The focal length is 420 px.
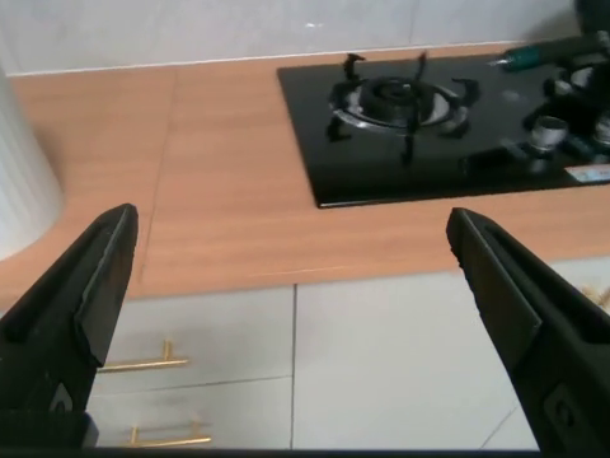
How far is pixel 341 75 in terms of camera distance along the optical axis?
28.42 inches

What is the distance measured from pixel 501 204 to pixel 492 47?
55.2 centimetres

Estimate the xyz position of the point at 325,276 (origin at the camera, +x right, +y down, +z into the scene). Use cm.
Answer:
(2.0, 4.8, 42.2)

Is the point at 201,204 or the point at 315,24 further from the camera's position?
the point at 315,24

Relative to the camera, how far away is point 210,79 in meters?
0.715

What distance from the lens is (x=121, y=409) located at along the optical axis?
60.4 centimetres

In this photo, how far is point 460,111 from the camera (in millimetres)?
642

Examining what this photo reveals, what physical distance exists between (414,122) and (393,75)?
6.55 inches

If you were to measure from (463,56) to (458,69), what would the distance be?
68 millimetres

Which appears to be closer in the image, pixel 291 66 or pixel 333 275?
pixel 333 275

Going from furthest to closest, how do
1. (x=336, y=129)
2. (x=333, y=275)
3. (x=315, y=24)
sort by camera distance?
(x=315, y=24) → (x=336, y=129) → (x=333, y=275)

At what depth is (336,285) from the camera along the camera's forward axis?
441 millimetres

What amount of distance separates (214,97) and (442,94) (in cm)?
36.2

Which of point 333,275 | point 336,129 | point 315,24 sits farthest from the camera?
point 315,24

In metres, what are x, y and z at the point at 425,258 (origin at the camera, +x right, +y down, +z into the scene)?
(0.120, 0.030, 0.433)

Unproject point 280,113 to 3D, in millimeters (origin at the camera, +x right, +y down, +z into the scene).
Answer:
(-39, -173, 624)

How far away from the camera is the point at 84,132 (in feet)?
1.872

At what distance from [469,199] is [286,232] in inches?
8.59

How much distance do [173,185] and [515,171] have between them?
42.2cm

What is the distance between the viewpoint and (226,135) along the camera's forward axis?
0.575 metres

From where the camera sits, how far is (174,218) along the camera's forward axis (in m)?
0.449

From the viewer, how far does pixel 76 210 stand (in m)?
0.452

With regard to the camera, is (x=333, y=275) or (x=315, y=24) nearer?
(x=333, y=275)
